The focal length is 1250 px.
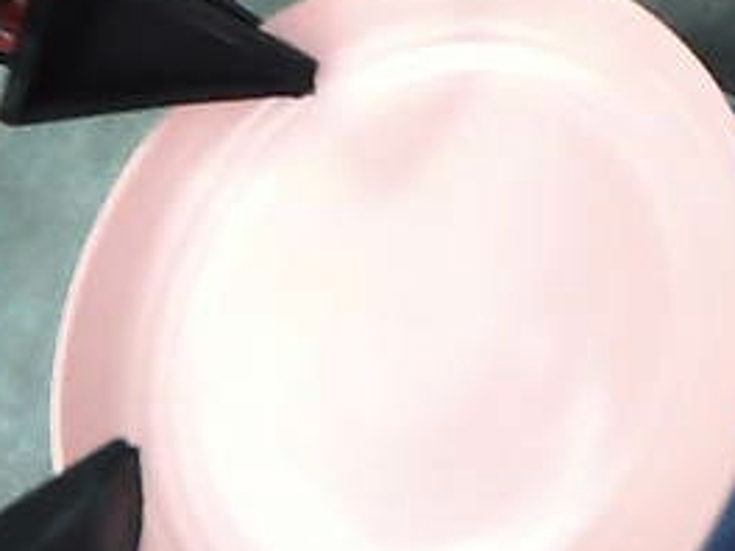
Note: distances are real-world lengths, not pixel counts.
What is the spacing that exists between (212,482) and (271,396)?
0.027 meters

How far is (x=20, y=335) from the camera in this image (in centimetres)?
48.9

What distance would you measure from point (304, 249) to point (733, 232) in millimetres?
131

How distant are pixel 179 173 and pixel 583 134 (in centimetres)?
11.9

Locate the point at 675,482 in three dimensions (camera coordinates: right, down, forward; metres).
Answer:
(0.067, 0.045, 0.274)

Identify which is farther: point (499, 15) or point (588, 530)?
point (499, 15)

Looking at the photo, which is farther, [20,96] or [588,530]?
[20,96]

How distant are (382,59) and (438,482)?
0.120 meters

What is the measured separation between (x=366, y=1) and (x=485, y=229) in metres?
0.074

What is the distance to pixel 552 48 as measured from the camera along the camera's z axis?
0.329 metres

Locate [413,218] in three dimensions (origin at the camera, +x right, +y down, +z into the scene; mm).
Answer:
(13, -16, 349)

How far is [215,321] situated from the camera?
0.367 m

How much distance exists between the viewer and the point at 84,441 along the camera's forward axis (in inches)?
13.79

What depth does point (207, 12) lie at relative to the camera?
336 millimetres

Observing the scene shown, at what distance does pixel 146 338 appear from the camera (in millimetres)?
367

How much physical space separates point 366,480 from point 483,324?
5.0 centimetres

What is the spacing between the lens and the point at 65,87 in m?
0.332

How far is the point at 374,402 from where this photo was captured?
0.339 metres

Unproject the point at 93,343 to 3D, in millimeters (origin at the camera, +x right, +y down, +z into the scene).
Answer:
(-75, 18, 359)

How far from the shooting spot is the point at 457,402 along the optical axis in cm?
32.7
